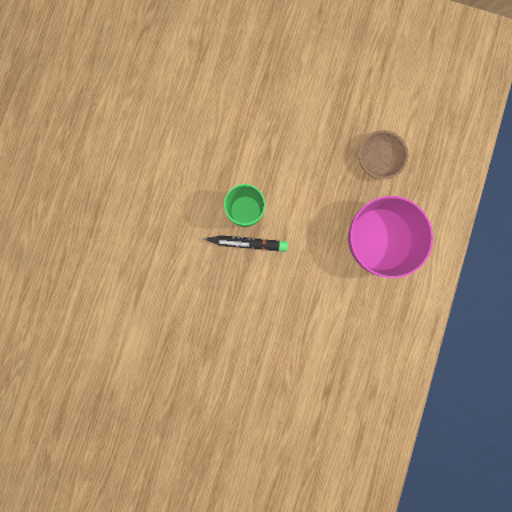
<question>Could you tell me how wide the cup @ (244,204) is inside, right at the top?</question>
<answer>5.5 centimeters</answer>
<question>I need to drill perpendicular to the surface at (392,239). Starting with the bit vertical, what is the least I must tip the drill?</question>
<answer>0°</answer>
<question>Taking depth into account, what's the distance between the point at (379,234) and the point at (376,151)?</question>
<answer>13.5 centimeters</answer>
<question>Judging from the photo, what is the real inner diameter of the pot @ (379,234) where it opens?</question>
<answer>11.6 centimeters</answer>
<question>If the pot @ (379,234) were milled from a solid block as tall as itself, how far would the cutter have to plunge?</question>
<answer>4.4 centimeters</answer>
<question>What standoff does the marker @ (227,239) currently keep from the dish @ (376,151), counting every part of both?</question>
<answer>16.6 centimeters</answer>
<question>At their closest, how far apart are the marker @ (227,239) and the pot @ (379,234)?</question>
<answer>9.2 centimeters</answer>
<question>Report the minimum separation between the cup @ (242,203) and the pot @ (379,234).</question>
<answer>13.0 centimeters</answer>
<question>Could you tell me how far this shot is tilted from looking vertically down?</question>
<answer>3°</answer>
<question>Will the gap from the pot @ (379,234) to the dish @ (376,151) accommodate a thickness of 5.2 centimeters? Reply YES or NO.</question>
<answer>NO</answer>
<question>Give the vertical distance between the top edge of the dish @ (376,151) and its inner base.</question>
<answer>1.3 centimeters</answer>
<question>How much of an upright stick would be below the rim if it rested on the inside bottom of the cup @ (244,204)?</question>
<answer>5.2 centimeters</answer>
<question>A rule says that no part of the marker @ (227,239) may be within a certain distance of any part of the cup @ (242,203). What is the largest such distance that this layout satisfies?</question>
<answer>1.6 centimeters</answer>
